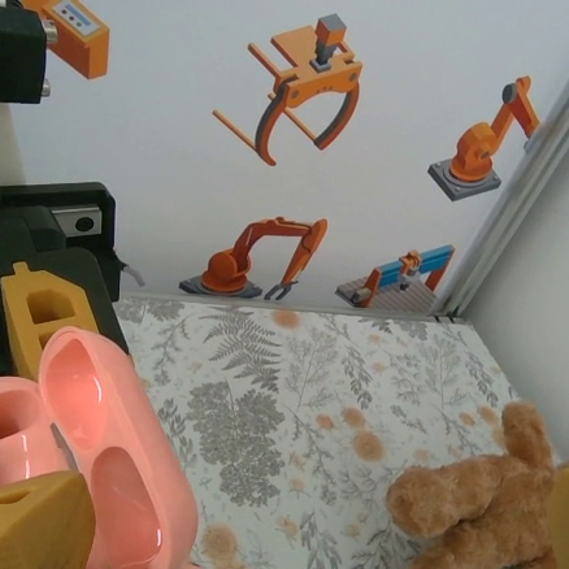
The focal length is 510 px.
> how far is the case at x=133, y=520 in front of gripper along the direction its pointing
Roughly 6 mm.
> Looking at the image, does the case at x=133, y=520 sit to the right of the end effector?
Nope.
